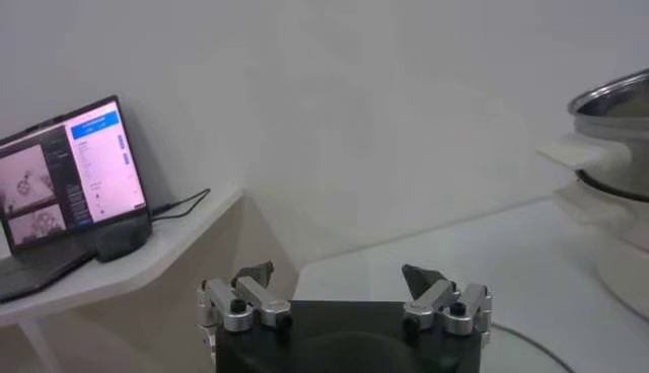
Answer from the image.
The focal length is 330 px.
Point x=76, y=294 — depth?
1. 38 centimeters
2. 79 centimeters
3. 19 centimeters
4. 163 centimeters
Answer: 1.
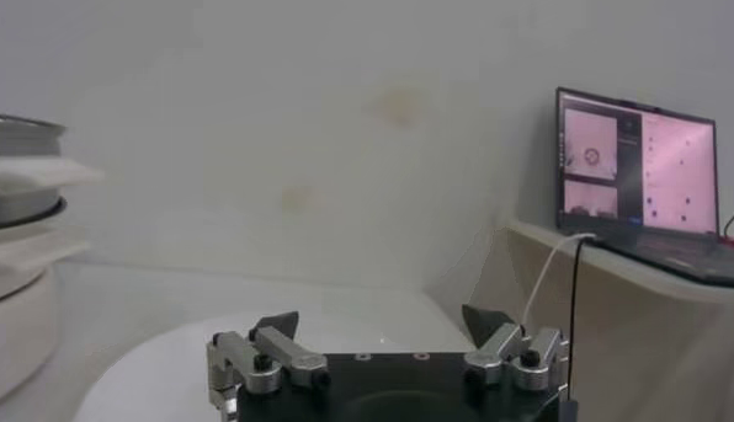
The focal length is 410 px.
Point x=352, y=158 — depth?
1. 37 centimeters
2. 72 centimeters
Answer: 2.
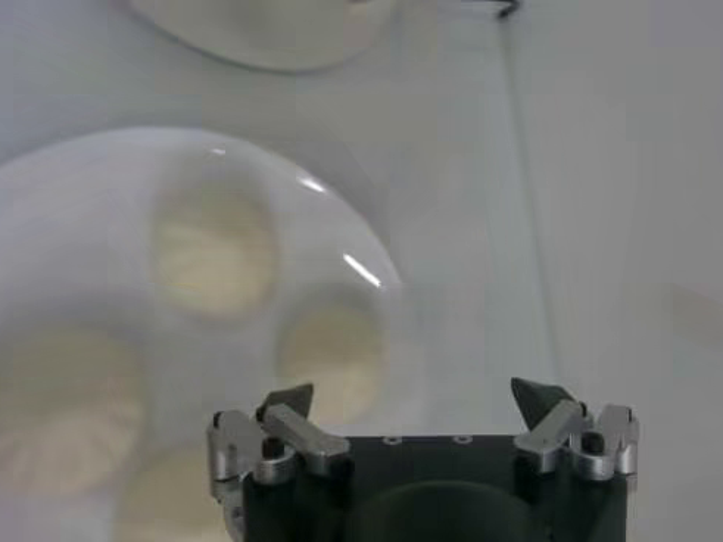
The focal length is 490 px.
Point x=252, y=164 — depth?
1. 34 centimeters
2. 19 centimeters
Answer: 1.
